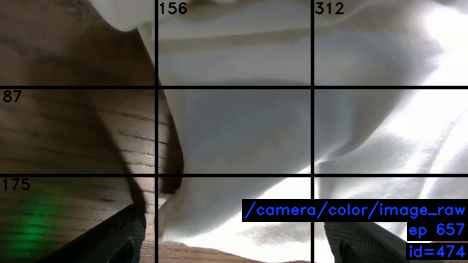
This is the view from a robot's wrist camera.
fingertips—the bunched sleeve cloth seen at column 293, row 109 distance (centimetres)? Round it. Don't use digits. five centimetres
